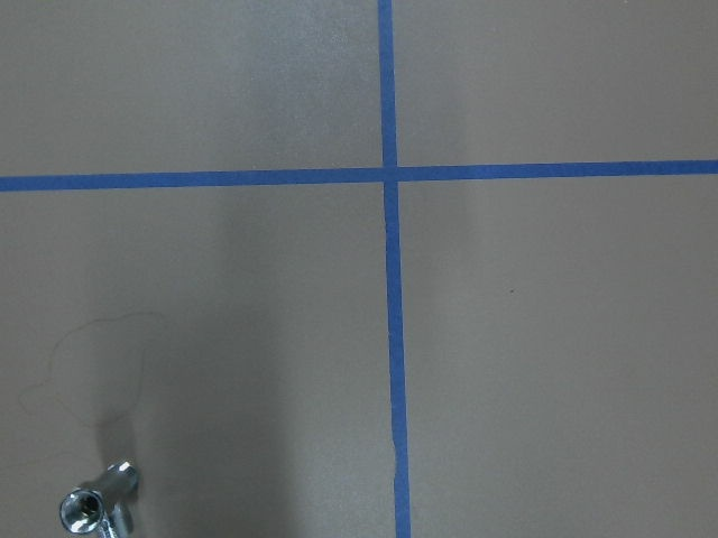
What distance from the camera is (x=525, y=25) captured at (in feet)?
1.206

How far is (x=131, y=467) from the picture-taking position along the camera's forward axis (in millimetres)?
339

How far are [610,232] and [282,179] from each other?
232mm

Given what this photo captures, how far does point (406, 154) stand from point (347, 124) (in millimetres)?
46

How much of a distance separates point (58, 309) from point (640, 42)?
445mm

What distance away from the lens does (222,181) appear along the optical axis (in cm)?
35.2

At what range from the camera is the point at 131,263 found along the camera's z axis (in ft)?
1.136

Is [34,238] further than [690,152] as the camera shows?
No

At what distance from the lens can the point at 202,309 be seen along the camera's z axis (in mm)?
347

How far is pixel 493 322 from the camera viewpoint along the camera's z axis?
0.356 meters

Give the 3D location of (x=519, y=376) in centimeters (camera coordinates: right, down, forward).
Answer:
(11.0, 7.5, 35.5)

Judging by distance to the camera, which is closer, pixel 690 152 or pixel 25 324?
pixel 25 324

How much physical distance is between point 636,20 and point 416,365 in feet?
0.965

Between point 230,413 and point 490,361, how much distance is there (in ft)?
0.587

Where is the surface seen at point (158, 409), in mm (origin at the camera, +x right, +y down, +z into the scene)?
(-133, 95, 342)

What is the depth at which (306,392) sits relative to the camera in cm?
34.8

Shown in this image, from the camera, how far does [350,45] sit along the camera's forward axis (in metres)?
0.361

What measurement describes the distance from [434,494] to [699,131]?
12.49 inches

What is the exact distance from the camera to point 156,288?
1.136ft

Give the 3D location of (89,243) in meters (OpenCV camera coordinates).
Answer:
(-0.180, -0.016, 0.346)
